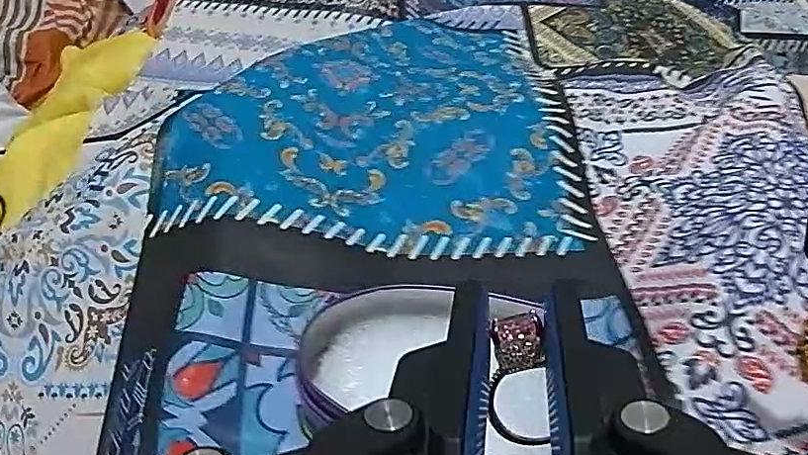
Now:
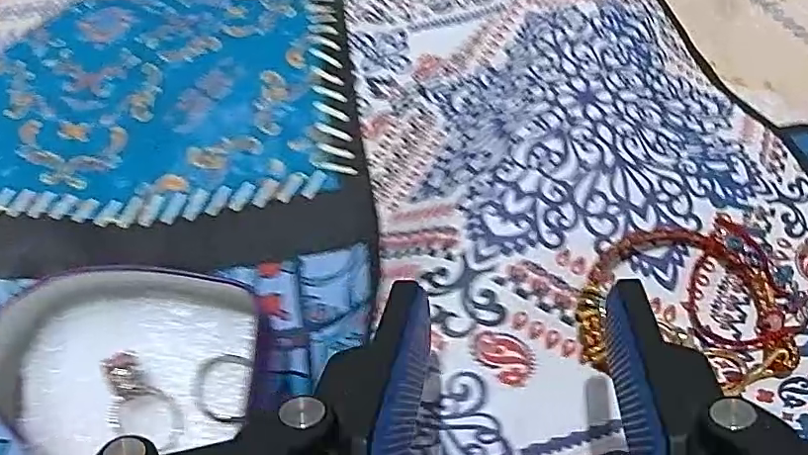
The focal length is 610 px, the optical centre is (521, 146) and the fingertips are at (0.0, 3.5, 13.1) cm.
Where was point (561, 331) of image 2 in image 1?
[787, 360]
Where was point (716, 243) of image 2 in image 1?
out of view
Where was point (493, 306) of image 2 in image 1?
[747, 339]
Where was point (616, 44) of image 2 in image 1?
[798, 165]
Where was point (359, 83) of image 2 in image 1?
[588, 170]
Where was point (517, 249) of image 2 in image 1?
[759, 302]
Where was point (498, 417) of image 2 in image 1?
[756, 413]
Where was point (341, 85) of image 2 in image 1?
[575, 169]
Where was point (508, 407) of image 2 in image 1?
[761, 406]
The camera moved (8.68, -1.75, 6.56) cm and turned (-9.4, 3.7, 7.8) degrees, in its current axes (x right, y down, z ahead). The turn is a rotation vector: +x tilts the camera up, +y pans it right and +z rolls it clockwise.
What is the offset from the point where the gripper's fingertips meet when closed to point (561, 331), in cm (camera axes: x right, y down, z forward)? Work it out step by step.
Same point in image 1: (787, 360)
Lens distortion: too large to triangulate
Estimated depth ≈ 16.2 cm
Right of the camera ≈ 1.1 cm
Down from the camera ≈ 5.1 cm
From the fingertips = (right, down, depth) - fingertips = (1.1, 5.1, 16.2) - (0.0, 3.5, 13.1) = (1.1, 1.6, 3.1) cm
Between the fingers? no
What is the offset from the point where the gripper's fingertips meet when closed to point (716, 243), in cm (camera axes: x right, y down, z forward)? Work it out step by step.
Same point in image 1: out of view, so can't triangulate
Estimated depth ≈ 18.1 cm
Right of the camera ≈ 6.1 cm
Down from the camera ≈ 3.0 cm
From the fingertips = (right, down, depth) - fingertips = (6.1, 3.0, 18.1) - (0.0, 3.5, 13.1) = (6.1, -0.5, 5.0) cm
Between the fingers? no
